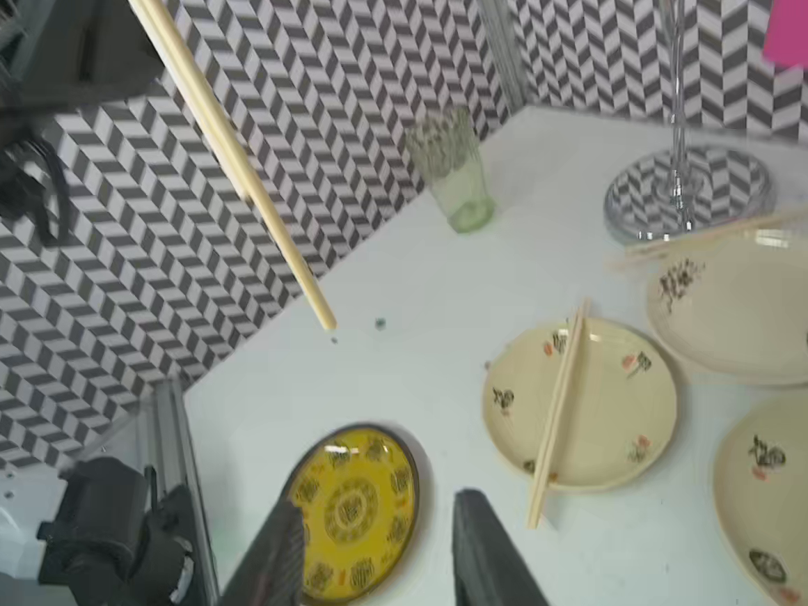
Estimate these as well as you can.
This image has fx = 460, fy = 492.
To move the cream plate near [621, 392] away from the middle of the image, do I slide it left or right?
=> Right.
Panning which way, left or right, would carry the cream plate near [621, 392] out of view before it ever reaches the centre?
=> Left.
